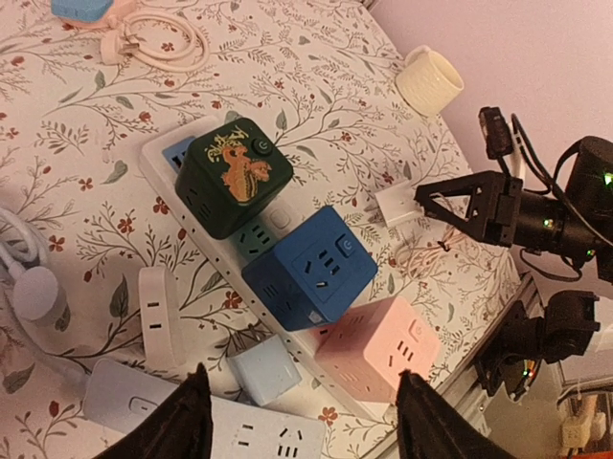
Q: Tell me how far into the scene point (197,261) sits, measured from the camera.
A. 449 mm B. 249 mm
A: B
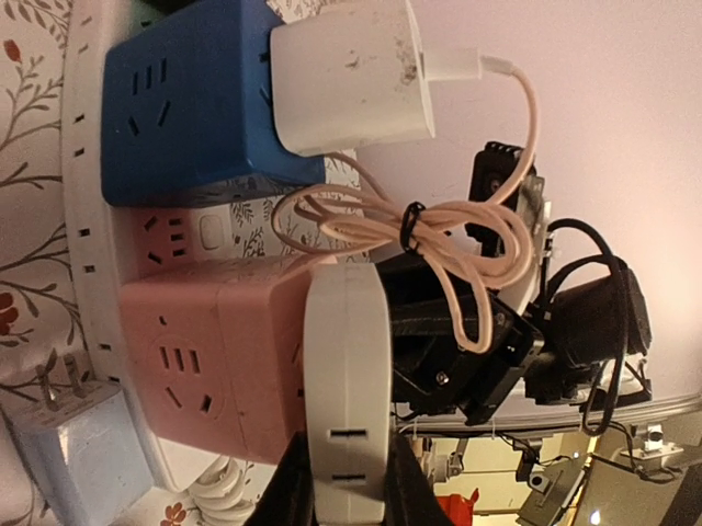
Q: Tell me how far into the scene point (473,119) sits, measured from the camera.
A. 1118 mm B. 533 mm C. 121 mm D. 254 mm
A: B
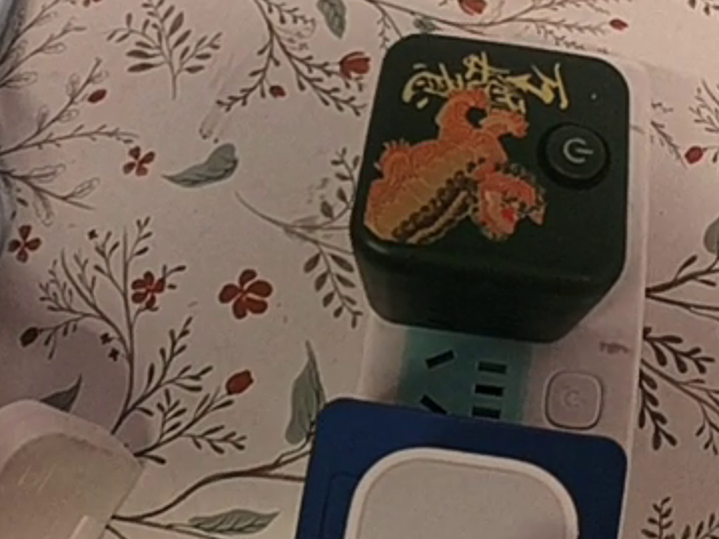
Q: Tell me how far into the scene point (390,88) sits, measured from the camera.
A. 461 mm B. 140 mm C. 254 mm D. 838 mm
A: B
